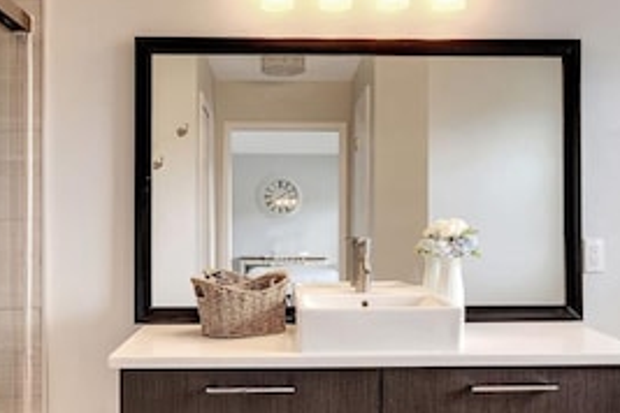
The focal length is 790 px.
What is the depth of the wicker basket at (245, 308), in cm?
222.7
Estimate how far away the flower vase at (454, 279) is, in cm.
234.4
